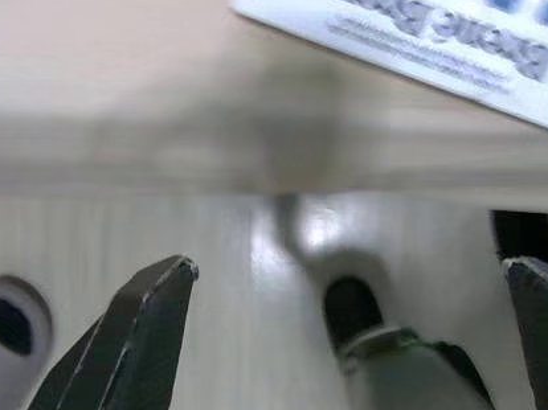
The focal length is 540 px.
camera depth of the point at (420, 209) - 67 centimeters
the point at (103, 250) distance from viewpoint - 68 centimeters
the point at (539, 343) observed depth - 9 centimeters
closer one (the point at (429, 90), the floor at (212, 373)) - The point at (429, 90)
the point at (65, 292) observed depth - 68 centimeters
the point at (250, 224) depth estimate - 67 centimeters
est. distance the floor at (212, 373) to the point at (420, 209) - 33 centimeters
3D distance between the point at (290, 42) and the point at (65, 292) - 55 centimeters
